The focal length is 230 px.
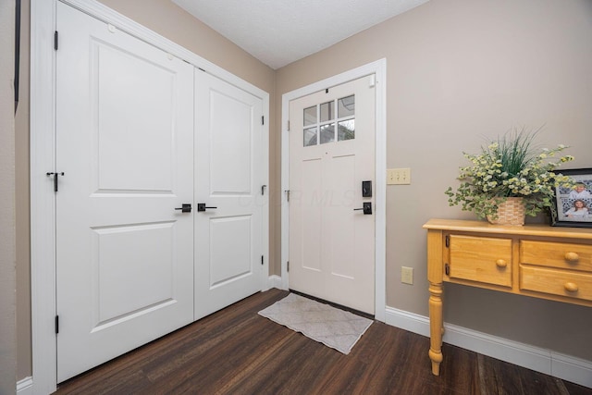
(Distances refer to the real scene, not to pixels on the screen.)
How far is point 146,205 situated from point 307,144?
1467 millimetres

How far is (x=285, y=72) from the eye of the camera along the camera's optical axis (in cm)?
247

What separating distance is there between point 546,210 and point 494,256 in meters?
0.50

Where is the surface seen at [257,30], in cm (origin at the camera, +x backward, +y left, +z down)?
(-195, 33, -142)

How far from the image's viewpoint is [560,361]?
125 cm

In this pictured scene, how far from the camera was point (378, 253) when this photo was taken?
72.9 inches

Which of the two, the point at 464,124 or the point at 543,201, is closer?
the point at 543,201

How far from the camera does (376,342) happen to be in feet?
5.18

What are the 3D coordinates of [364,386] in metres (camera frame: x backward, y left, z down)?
(-1.22, -0.37, 1.00)

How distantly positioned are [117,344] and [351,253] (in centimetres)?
174

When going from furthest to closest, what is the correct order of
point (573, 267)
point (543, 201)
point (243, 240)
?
point (243, 240), point (543, 201), point (573, 267)

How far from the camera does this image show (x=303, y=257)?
2311mm

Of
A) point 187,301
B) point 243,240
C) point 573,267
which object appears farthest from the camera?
point 243,240

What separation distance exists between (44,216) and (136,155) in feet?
1.79

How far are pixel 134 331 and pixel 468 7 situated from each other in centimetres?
305

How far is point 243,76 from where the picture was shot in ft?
7.20

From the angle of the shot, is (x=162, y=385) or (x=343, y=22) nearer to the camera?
(x=162, y=385)

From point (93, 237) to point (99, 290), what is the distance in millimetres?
314

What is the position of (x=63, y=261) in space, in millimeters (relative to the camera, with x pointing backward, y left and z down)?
(-1220, 1240, 340)

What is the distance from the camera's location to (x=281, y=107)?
2.48 meters

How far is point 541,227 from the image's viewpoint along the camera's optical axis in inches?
46.8

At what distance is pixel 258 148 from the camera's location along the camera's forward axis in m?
2.35
